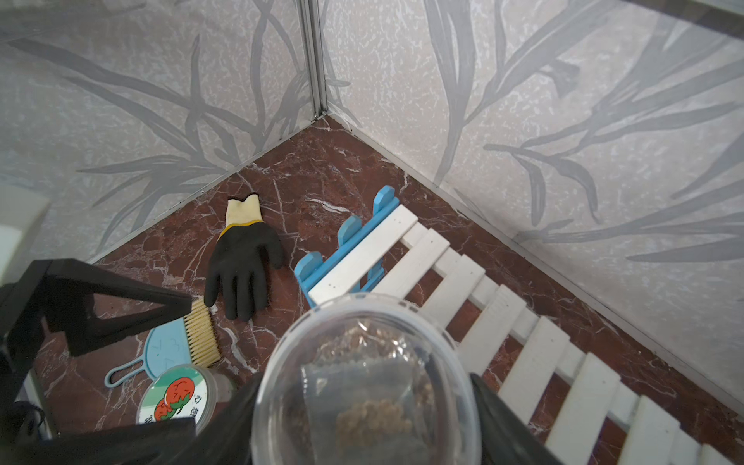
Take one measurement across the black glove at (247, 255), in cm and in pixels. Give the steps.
Real span: about 18.2 cm
Edge pixels: (227, 318), (260, 218)
Apparent span = sqrt((260 - 227)^2 + (318 - 218)^2) = 105 px
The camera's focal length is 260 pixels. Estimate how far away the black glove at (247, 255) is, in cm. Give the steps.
Depth = focal length * real span / apparent span = 260 * 18.2 / 105 = 45.1 cm
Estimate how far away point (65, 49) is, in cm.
36.5
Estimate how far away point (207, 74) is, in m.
0.51
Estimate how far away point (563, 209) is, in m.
0.45
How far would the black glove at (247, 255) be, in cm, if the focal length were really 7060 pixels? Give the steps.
Depth = focal length * real span / apparent span = 7060 * 18.2 / 105 = 1223.7 cm
